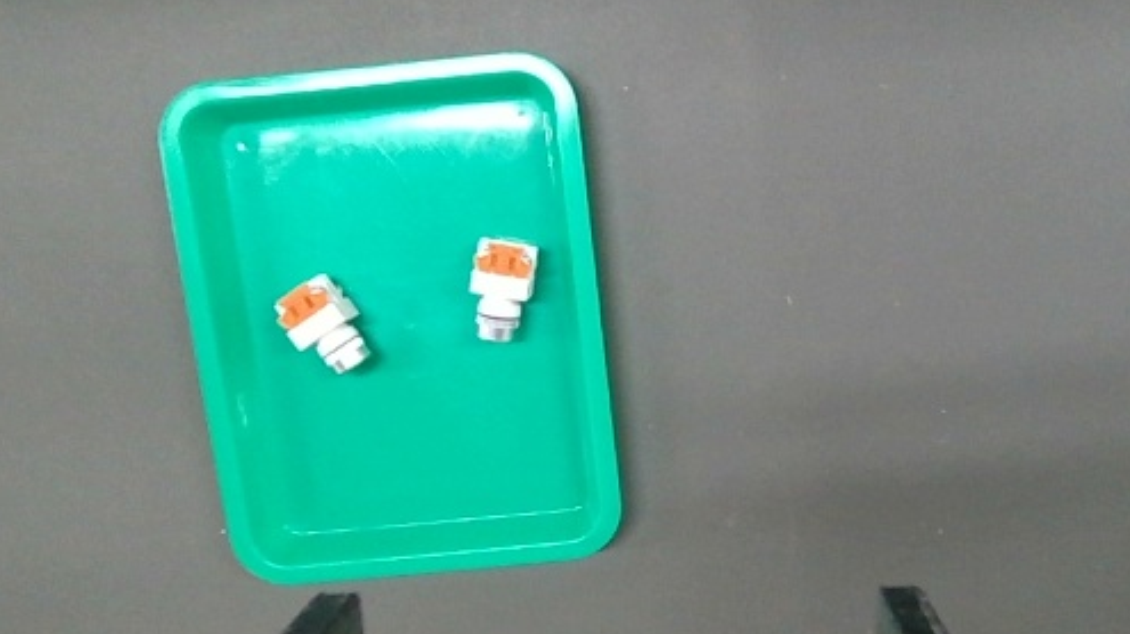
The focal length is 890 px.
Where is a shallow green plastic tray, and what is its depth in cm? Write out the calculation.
Location: (457, 452)
Edges: (363, 69), (417, 570)
Span in the image = sqrt((417 - 363)^2 + (570 - 69)^2) = 504 px
True span: about 32.9 cm
Distance from the camera = focal length * true span / span in the image = 890 * 32.9 / 504 = 58.1 cm
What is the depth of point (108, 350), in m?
0.600
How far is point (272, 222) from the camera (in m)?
0.587
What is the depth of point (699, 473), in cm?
61.5
